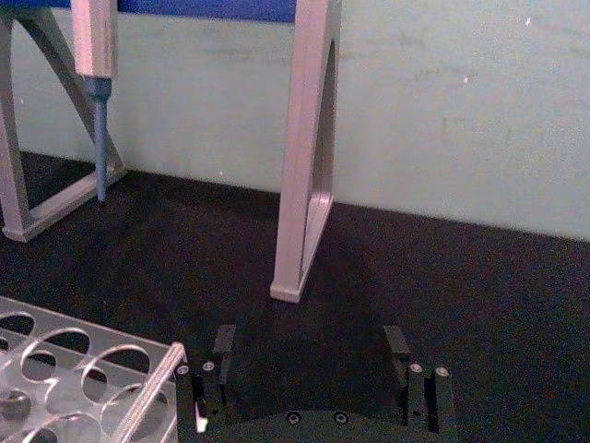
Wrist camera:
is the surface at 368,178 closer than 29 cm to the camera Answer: Nope
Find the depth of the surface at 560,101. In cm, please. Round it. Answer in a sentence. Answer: That's 34 cm.
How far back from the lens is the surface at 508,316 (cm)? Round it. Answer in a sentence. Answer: That's 30 cm.
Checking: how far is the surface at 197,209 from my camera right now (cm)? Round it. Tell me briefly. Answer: Close to 42 cm.
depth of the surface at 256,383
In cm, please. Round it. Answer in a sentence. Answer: That's 25 cm.
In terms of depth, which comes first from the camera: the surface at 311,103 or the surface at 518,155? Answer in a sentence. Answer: The surface at 311,103 is closer to the camera.
